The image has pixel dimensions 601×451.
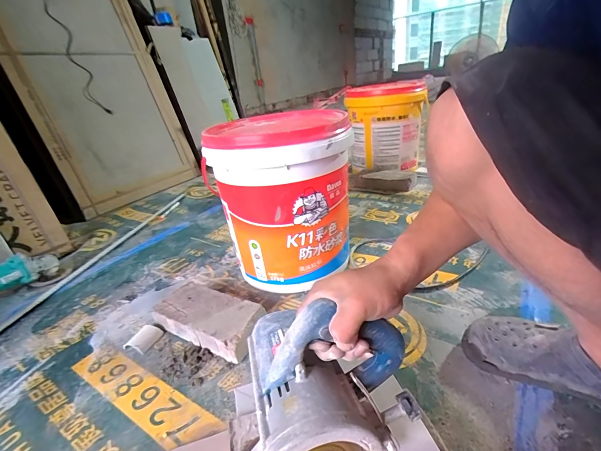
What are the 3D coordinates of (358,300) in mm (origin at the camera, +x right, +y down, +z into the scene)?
(55, 71, 301)

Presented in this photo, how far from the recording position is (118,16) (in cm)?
111.3

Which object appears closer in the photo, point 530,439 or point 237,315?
point 530,439

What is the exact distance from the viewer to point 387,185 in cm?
118.1

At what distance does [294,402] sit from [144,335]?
41.5 centimetres

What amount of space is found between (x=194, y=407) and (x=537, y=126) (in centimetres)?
53.7

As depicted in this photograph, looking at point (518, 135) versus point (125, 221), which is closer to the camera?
point (518, 135)

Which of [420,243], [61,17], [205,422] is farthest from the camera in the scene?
[61,17]

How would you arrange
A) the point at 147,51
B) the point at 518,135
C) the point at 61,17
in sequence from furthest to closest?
the point at 147,51
the point at 61,17
the point at 518,135

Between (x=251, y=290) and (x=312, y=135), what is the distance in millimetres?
375

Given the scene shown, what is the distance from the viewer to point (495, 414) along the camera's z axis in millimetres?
419

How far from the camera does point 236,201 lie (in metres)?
0.63

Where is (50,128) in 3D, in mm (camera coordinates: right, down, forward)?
(-925, -360, 1175)

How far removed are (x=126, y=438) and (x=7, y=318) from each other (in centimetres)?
51.1

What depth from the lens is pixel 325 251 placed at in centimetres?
67.8

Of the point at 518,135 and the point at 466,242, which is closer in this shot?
the point at 518,135

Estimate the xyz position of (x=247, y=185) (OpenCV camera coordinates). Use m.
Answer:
(-0.100, -0.074, 0.594)

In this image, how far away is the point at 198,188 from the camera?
142.9 cm

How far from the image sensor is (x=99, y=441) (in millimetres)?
446

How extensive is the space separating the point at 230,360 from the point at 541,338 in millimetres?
467

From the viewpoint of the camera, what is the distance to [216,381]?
514 mm

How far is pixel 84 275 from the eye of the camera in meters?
0.85

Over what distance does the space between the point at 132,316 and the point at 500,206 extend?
703 millimetres
